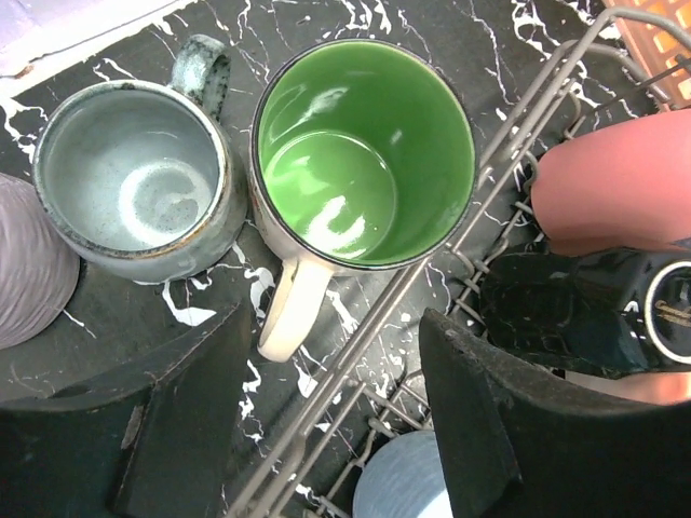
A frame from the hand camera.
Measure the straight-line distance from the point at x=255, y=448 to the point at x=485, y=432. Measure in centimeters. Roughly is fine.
approximately 22 cm
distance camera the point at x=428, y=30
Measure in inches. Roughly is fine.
approximately 12 in
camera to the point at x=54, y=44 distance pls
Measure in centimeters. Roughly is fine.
approximately 26 cm
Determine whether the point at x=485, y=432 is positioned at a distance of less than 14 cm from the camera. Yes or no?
yes
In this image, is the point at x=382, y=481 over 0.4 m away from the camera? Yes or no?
no
